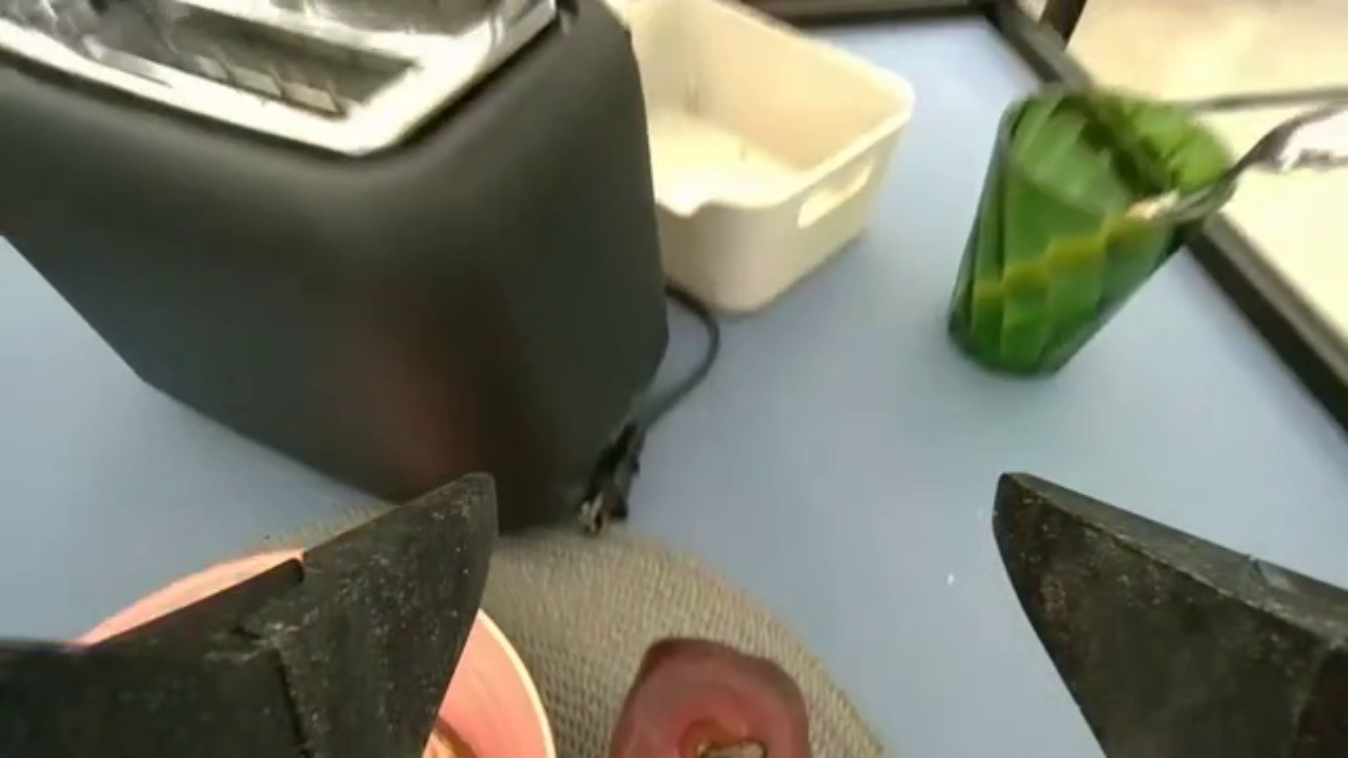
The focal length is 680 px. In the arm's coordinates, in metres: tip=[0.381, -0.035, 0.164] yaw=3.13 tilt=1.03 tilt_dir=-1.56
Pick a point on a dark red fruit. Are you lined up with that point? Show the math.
Dark red fruit: at (712, 706)
Spot straight below the gripper: (724, 670)
Offset right in the image: about -0.003 m
Offset up in the image: about -0.009 m
Image right, in the arm's axes = (cos(yaw), sin(yaw)) = (cos(3.13), sin(3.13)) = (-1.000, 0.012)
Image up, in the arm's axes = (-sin(yaw), cos(yaw)) = (-0.012, -1.000)
Move = offset right * image right + offset up * image up = -0.003 * (-1.000, 0.012) + (-0.009) * (-0.012, -1.000) = (0.003, 0.009) m
New position = tip + move = (0.381, -0.035) + (0.003, 0.009) = (0.384, -0.026) m
Length of the move = sqrt(0.003^2 + 0.009^2) = 0.009 m
Lined up (within 0.02 m)? 0.009 < 0.02, so yes
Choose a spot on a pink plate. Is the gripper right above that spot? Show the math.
Pink plate: at (493, 714)
Spot straight below the gripper: (724, 670)
Offset right in the image: about -0.078 m
Offset up in the image: about 0.000 m
Image right, in the arm's axes = (cos(yaw), sin(yaw)) = (cos(3.13), sin(3.13)) = (-1.000, 0.012)
Image up, in the arm's axes = (-sin(yaw), cos(yaw)) = (-0.012, -1.000)
Move = offset right * image right + offset up * image up = -0.078 * (-1.000, 0.012) + 0.000 * (-0.012, -1.000) = (0.078, -0.001) m
New position = tip + move = (0.381, -0.035) + (0.078, -0.001) = (0.459, -0.036) m
Length of the move = sqrt(0.078^2 + (-0.001)^2) = 0.078 m
Lined up (within 0.02 m)? 0.078 >= 0.02, so no
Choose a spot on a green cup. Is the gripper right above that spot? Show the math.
Green cup: at (1098, 150)
Spot straight below the gripper: (724, 670)
Offset right in the image: about 0.174 m
Offset up in the image: about 0.212 m
Image right, in the arm's axes = (cos(yaw), sin(yaw)) = (cos(3.13), sin(3.13)) = (-1.000, 0.012)
Image up, in the arm's axes = (-sin(yaw), cos(yaw)) = (-0.012, -1.000)
Move = offset right * image right + offset up * image up = 0.174 * (-1.000, 0.012) + 0.212 * (-0.012, -1.000) = (-0.177, -0.210) m
New position = tip + move = (0.381, -0.035) + (-0.177, -0.210) = (0.204, -0.245) m
Length of the move = sqrt((-0.177)^2 + (-0.210)^2) = 0.275 m
Lined up (within 0.02 m)? 0.275 >= 0.02, so no
